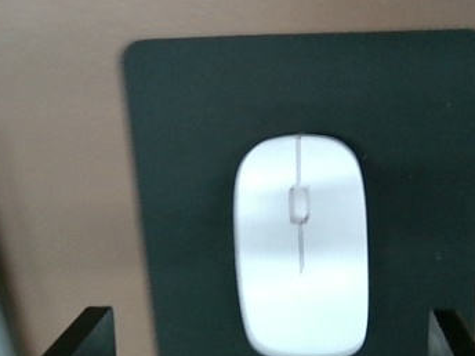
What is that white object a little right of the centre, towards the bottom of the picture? It is a white computer mouse with a scroll wheel.
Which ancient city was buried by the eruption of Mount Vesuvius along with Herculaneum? Pompeii
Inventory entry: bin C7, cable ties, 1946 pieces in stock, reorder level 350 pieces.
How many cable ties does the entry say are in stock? 1946 pieces
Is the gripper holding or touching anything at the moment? No, the gripper's jaws are open and it isn't holding anything.
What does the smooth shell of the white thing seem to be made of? Smooth plastic
What forward distance along the gripper's axis separates the fingertips from the mouse @ (301, 249)? Round it. 0.07 m.
